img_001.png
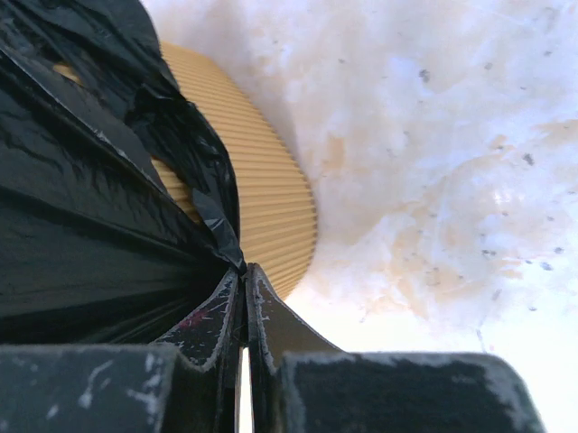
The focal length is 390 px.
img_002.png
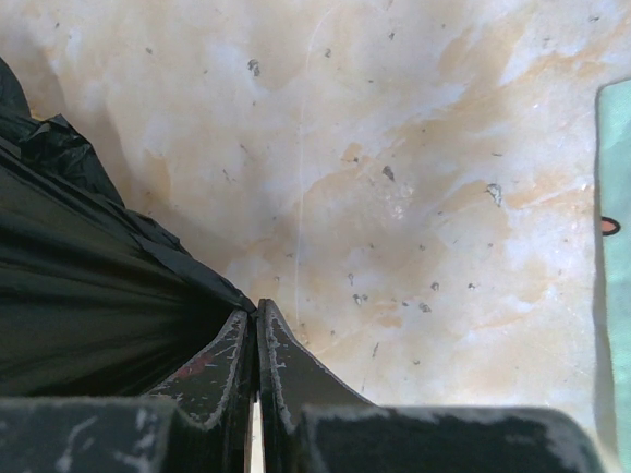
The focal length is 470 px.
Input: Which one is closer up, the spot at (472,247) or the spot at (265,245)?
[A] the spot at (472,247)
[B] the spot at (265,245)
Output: [A]
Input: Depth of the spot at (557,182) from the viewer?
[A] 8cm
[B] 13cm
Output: [B]
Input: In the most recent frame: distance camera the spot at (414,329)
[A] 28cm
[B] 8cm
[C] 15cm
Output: [C]
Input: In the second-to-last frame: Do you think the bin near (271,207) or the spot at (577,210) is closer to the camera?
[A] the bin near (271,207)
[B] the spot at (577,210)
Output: [B]
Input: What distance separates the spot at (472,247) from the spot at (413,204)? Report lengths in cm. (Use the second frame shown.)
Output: 2cm
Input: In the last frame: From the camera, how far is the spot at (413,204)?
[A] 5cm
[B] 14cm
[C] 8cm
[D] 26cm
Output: [B]
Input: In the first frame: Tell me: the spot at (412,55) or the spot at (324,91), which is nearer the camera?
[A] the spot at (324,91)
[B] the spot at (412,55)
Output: [B]
